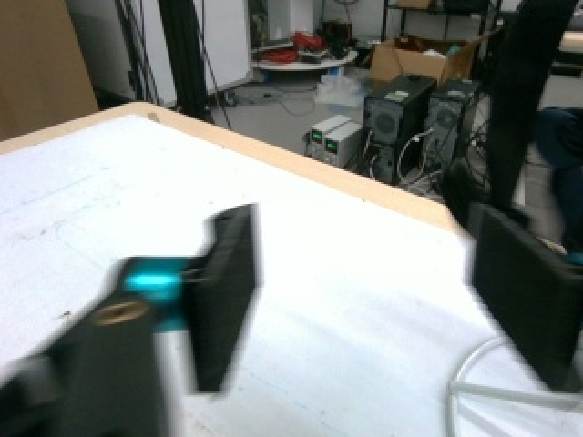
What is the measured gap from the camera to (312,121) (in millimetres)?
2268

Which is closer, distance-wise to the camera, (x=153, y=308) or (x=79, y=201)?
(x=153, y=308)

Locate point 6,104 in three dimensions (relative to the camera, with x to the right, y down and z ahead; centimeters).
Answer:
(-110.6, -44.5, 163.0)

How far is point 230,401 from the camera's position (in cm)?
22.7

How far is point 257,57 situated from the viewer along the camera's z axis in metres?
2.77

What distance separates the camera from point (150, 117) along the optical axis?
0.63 m

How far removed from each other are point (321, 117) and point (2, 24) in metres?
1.46

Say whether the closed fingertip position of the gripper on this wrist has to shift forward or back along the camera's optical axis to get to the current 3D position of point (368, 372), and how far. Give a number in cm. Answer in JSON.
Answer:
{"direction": "forward", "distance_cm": 12.5}

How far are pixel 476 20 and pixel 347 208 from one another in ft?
9.17

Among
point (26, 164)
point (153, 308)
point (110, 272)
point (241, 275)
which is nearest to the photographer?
point (153, 308)

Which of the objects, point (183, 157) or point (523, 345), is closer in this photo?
point (523, 345)

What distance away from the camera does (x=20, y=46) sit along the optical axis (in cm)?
159.4

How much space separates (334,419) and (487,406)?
3.41 inches

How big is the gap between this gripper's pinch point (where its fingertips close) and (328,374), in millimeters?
153

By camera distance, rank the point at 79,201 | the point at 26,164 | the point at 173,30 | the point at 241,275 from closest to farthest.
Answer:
1. the point at 241,275
2. the point at 79,201
3. the point at 26,164
4. the point at 173,30

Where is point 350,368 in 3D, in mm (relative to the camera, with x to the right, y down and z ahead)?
(36, 92, 239)

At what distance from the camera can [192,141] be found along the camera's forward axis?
0.51 m

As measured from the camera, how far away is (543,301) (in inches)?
2.71

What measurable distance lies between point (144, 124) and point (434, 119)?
1.31 m

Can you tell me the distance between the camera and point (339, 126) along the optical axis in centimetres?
179.2

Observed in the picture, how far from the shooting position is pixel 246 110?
2.42 meters

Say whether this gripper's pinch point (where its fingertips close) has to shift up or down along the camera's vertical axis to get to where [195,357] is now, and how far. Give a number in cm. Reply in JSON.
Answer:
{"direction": "down", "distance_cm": 2.0}

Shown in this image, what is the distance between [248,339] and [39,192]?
29.9 cm

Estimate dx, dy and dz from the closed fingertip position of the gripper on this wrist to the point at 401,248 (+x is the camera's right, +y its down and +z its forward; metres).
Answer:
(0.074, 0.019, 0.215)

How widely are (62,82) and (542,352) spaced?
6.719ft

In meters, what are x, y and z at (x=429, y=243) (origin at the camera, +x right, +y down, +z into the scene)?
(0.118, 0.021, 0.331)
